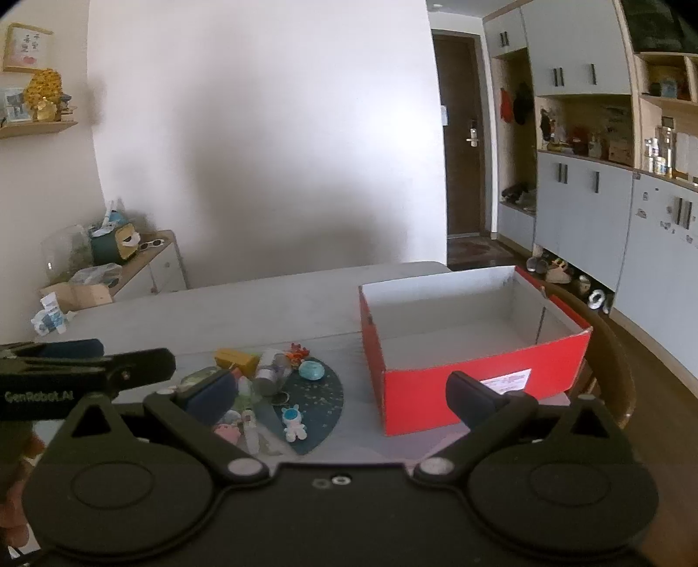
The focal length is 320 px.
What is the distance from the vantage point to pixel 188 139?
3.556 ft

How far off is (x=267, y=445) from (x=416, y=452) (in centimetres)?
17.8

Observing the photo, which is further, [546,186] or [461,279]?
[546,186]

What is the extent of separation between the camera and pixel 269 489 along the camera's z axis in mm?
50

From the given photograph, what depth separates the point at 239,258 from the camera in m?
1.35

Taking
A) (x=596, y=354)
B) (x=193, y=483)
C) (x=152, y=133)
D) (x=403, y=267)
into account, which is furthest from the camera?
(x=152, y=133)

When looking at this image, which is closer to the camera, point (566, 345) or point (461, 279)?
point (566, 345)

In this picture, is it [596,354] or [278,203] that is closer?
[596,354]

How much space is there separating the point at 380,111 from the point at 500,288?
1055 millimetres

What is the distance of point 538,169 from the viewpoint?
5.918 feet

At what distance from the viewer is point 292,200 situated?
1282mm

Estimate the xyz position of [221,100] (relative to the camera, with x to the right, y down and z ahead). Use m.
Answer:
(-0.500, -0.827, 1.043)

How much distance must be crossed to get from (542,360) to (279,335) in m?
0.44

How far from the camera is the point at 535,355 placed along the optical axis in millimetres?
290

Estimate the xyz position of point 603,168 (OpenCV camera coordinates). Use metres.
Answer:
(1.487, -0.779, 1.256)

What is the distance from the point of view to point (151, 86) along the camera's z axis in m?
0.94

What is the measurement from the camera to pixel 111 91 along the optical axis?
88.4 centimetres

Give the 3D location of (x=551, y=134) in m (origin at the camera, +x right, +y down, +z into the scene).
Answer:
(1.549, -1.269, 1.767)

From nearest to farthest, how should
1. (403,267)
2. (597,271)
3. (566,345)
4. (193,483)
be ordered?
(193,483) → (566,345) → (403,267) → (597,271)

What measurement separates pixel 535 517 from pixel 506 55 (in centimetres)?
281.3

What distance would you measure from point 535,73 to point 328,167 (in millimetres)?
1681

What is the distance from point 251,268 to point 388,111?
3.008ft

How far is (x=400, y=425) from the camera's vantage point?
0.34 metres
